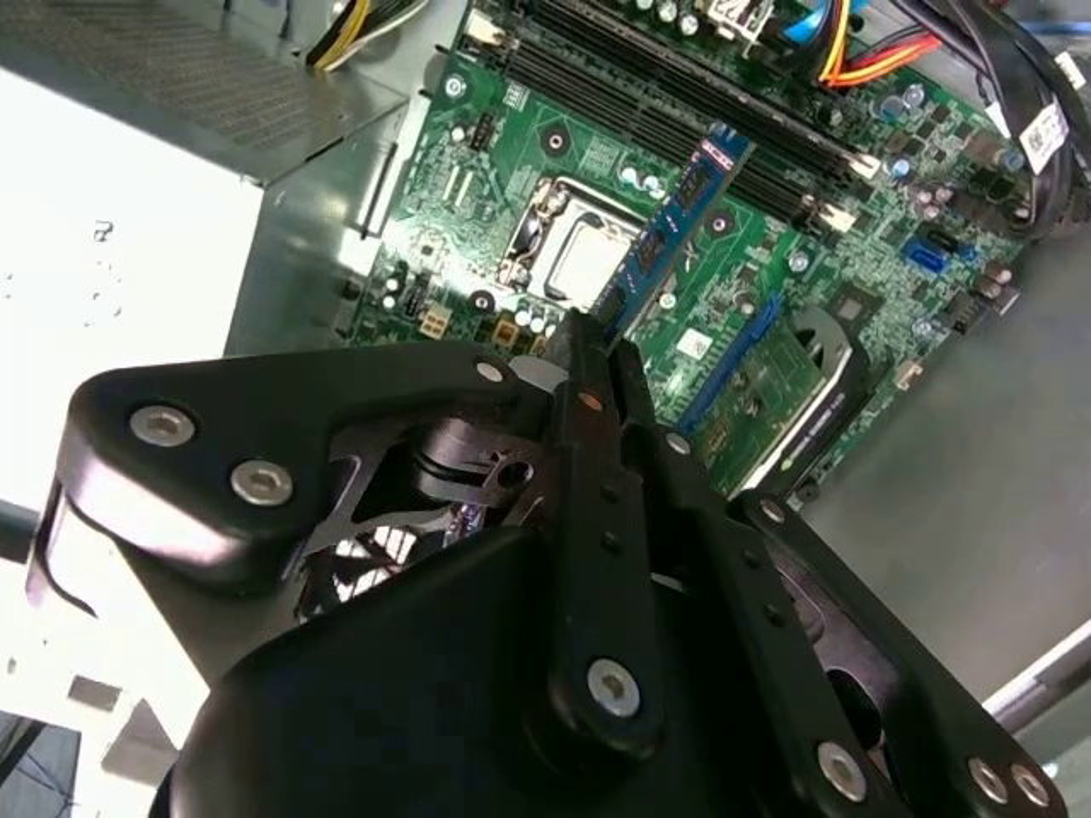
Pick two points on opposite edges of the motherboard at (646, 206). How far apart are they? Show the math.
True size ≈ 24.6 cm
Endpoints: (429, 118), (957, 334)
Size in the image = √((957 − 429)² + (334 − 118)²) = 570 px
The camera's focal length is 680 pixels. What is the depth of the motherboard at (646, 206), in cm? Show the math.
Depth = focal length × true size ÷ size in the image = 680 × 24.6 ÷ 570 = 29.3 cm
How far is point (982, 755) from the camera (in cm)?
8.5
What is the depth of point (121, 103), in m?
0.139
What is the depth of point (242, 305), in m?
0.157
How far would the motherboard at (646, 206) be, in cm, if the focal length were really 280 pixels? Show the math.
Depth = focal length × true size ÷ size in the image = 280 × 24.6 ÷ 570 = 12.1 cm
